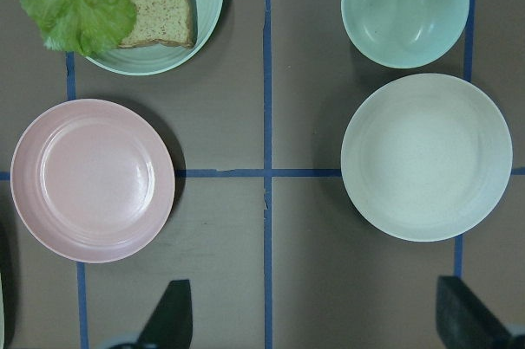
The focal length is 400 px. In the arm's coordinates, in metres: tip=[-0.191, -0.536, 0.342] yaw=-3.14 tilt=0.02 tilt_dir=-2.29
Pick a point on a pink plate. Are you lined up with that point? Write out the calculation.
Pink plate: at (93, 182)
Spot straight below the gripper: (286, 162)
Error right in the picture: about -0.243 m
Error up in the picture: about -0.023 m
Picture right, in the arm's axes = (cos(yaw), sin(yaw)) = (cos(-3.14), sin(-3.14)) = (-1.000, -0.002)
Picture up, in the arm's axes = (-sin(yaw), cos(yaw)) = (0.002, -1.000)
Move = error right * picture right + error up * picture up = -0.243 * (-1.000, -0.002) + (-0.023) * (0.002, -1.000) = (0.243, 0.023) m
Goal = tip + move = (-0.191, -0.536) + (0.243, 0.023) = (0.052, -0.513) m
Length of the move = sqrt(0.243^2 + 0.023^2) = 0.244 m
Lined up (within 0.02 m)? 0.244 >= 0.02, so no
